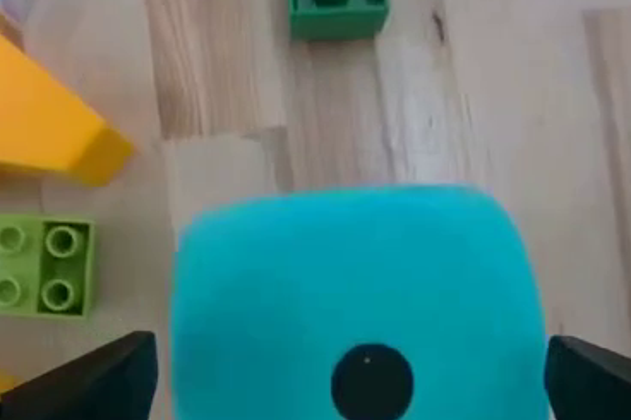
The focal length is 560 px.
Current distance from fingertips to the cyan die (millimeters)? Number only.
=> 5
